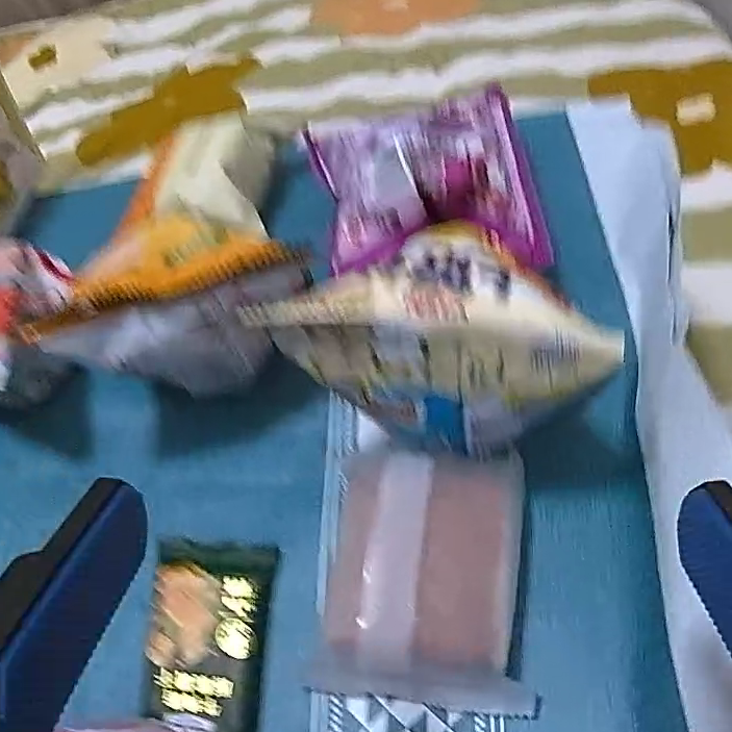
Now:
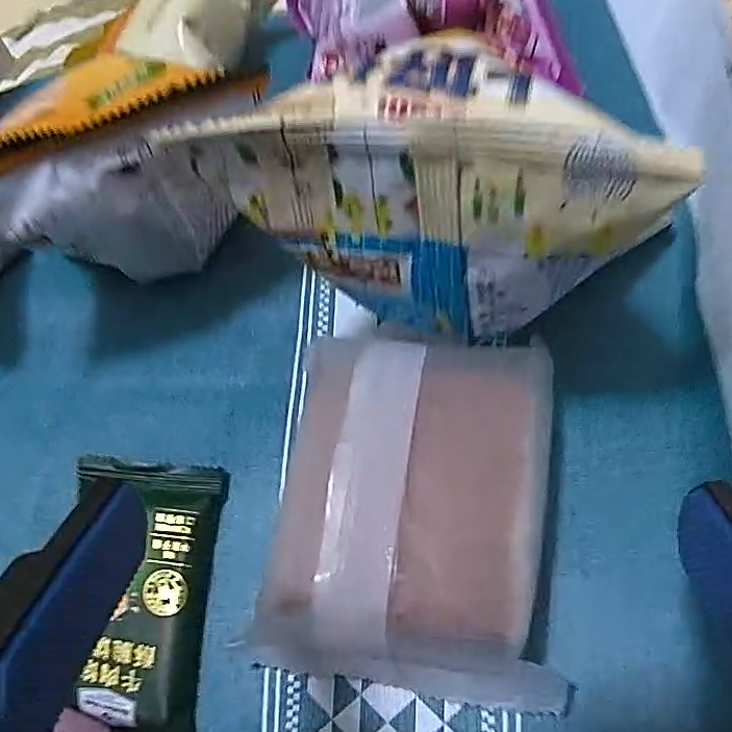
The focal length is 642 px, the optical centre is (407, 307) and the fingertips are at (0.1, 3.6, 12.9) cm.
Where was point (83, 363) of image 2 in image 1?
[149, 460]
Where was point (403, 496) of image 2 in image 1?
[420, 564]
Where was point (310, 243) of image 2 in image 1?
[351, 390]
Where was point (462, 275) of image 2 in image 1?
[460, 416]
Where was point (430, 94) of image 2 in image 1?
[440, 291]
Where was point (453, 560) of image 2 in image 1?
[455, 609]
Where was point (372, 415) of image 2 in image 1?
[395, 508]
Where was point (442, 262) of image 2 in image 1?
[446, 408]
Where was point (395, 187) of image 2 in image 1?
[415, 358]
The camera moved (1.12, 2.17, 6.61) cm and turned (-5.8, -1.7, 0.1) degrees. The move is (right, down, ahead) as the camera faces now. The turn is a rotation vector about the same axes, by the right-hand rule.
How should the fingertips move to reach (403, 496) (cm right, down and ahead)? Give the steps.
Match in image 1: (420, 564)
Lens distortion: significant, but it mostly cancels in the depth
Without the rotation = (420, 564) rotated by (5.8, 1.7, -0.1) degrees = (439, 491)
Disparity in x = 439 - 403 = 36 px
Pixels from centre = 439 - 407 = 32 px
Depth = (focal length · move right - pixels from centre · move ahead) / disparity = (642 · 1.12 - 32 · 6.61) / 36 = (719.04 - 211.52) / 36 = 507.52 / 36 = 14.1 cm
Right of the camera = (x - centre x) · depth / focal length = (403 - 407) · 14.1 / 642 = -0.1 cm
Down from the camera = (y - centre y) · depth / focal length = (496 - 307) · 14.1 / 642 = 4.2 cm
Offset = (right, down, depth) - fingertips = (-0.1, 4.2, 14.1) - (0.1, 3.6, 12.9) = (-0.2, 0.6, 1.2) cm
Would closing now pinch that exact spot? maybe
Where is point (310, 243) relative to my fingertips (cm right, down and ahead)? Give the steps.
Match in image 1: (351, 390)
Lens distortion: small
Without the rotation = (351, 390) rotated by (5.8, 1.7, -0.1) degrees = (371, 325)
Disparity in y = 325 - 243 = 82 px
Pixels from centre = 325 - 307 = 18 px
Depth = (focal length · move down - pixels from centre · move ahead) / disparity = (642 · 2.17 - 18 · 6.61) / 82 = (1393.14 - 118.98) / 82 = 1274.16 / 82 = 15.5 cm
Right of the camera = (x - centre x) · depth / focal length = (310 - 407) · 15.5 / 642 = -2.3 cm
Down from the camera = (y - centre y) · depth / focal length = (243 - 307) · 15.5 / 642 = -1.5 cm
Offset = (right, down, depth) - fingertips = (-2.3, -1.5, 15.5) - (0.1, 3.6, 12.9) = (-2.4, -5.1, 2.6) cm
Would closing now pinch that exact spot? no
